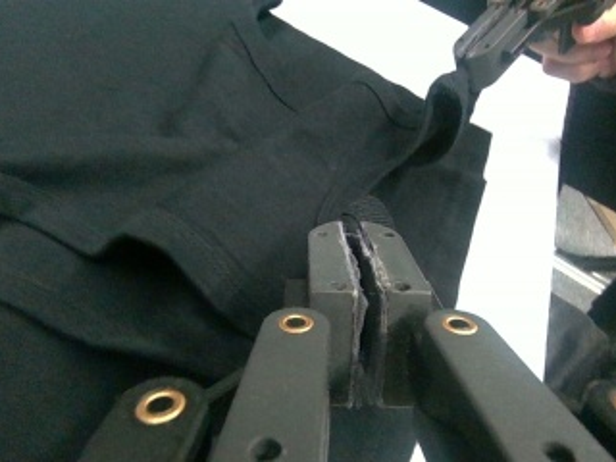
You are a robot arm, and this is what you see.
Operator: What depth would a depth sensor at the camera report for the black folded cotton garment at <128, 145>?
A) 21.7cm
B) 37.1cm
Robot: A) 21.7cm
Operator: Please tell me the depth of pixel <66, 233> as seen from the camera.
A) 8.1cm
B) 17.6cm
Robot: B) 17.6cm
Operator: Which object lies further away from the lens, pixel <101, 147> or pixel <147, 285>?
A) pixel <101, 147>
B) pixel <147, 285>
Robot: A) pixel <101, 147>
Operator: Order pixel <220, 278> and pixel <241, 145> by distance to the camera: which is closest?
A) pixel <220, 278>
B) pixel <241, 145>
Robot: A) pixel <220, 278>
Operator: which one is more distant pixel <22, 316> or pixel <491, 305>
A) pixel <22, 316>
B) pixel <491, 305>
Robot: B) pixel <491, 305>
